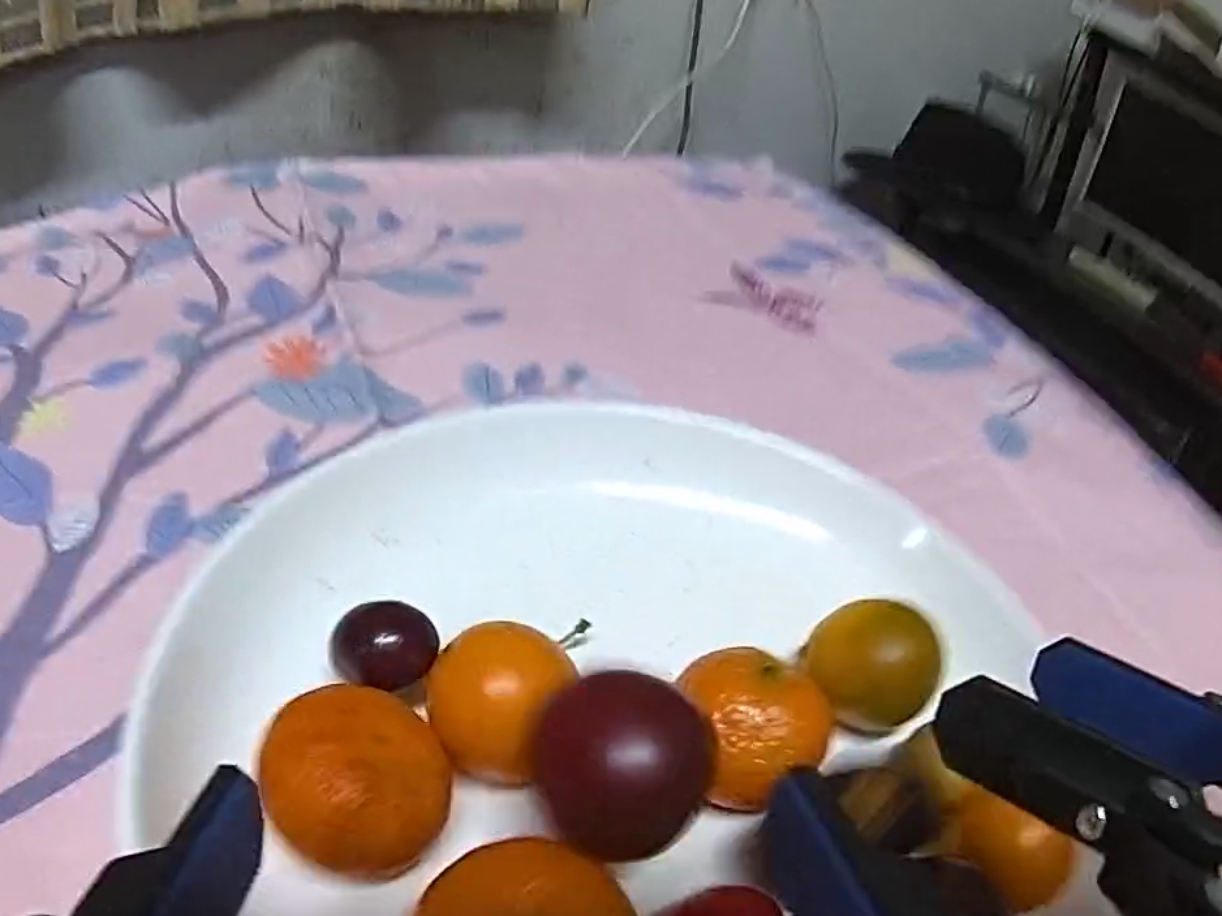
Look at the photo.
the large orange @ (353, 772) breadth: 42 mm
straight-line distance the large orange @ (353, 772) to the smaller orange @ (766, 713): 95 mm
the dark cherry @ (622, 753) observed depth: 159 mm
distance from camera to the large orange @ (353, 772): 156 mm
